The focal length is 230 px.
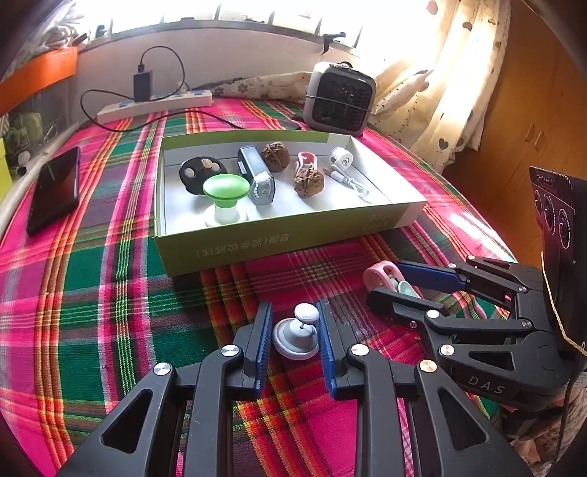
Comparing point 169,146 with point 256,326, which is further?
point 169,146

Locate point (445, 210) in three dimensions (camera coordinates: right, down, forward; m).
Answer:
(0.233, -0.060, 0.286)

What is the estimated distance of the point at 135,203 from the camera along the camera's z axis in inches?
6.37

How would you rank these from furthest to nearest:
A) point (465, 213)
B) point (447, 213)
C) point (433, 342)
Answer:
1. point (465, 213)
2. point (447, 213)
3. point (433, 342)

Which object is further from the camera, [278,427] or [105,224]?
[105,224]

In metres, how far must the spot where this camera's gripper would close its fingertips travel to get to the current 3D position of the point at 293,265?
0.035

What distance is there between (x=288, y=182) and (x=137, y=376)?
0.684 ft

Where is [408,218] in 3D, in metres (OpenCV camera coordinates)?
(0.118, -0.032, 0.209)

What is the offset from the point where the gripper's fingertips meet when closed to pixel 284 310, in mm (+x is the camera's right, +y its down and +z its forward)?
(-5, 2, 2)

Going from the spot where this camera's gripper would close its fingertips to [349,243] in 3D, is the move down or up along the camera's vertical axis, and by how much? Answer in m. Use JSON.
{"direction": "up", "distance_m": 0.040}

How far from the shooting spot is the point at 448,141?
70.3cm

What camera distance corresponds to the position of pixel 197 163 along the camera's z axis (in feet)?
0.568

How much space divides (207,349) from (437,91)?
931mm

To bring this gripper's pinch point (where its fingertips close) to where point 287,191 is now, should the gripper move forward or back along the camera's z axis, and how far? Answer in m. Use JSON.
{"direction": "forward", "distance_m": 0.080}

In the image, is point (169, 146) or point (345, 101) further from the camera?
point (345, 101)

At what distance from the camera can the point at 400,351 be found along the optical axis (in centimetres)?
12.7

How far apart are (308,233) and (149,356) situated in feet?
0.415

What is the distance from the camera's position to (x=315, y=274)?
6.13 inches

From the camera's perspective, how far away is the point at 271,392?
99mm

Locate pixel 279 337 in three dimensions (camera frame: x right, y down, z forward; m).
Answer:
(-0.007, 0.045, 0.110)

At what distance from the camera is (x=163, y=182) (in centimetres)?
17.2

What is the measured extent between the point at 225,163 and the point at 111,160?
15.7 cm

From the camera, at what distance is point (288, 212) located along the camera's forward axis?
0.189 metres

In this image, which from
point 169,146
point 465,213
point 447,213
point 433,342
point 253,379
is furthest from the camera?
point 465,213

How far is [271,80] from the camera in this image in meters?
0.431

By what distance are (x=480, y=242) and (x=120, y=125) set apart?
0.640m

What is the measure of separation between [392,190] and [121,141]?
377 millimetres
